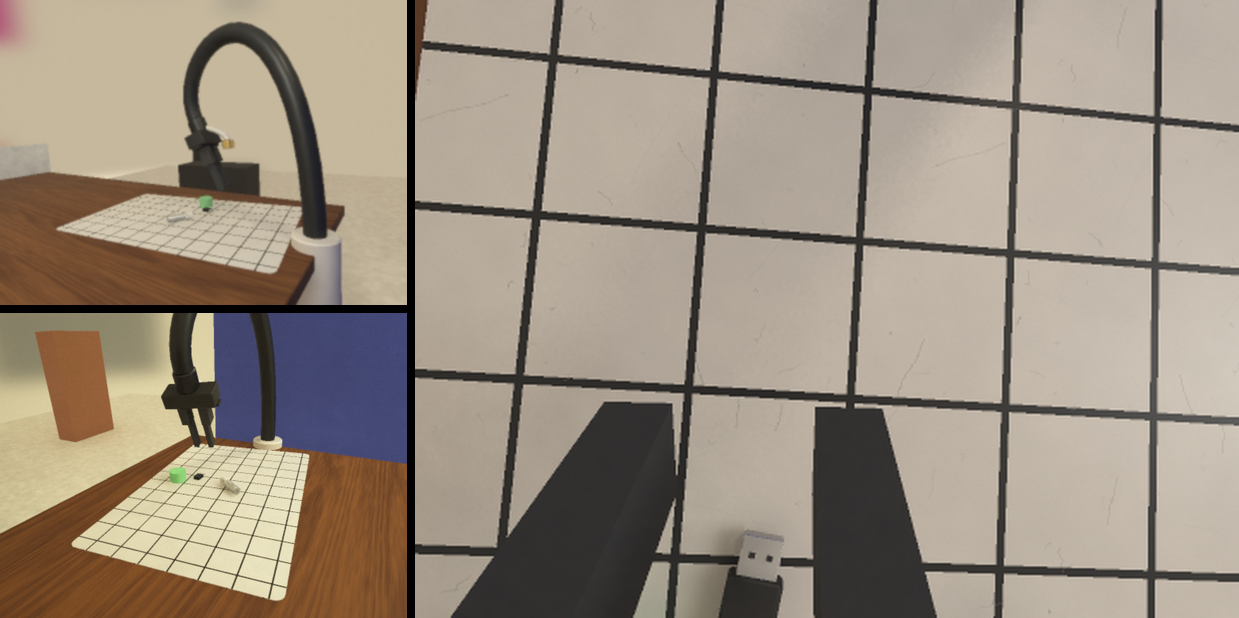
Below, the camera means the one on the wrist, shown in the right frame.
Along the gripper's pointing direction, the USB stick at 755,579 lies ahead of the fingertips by 4 cm.
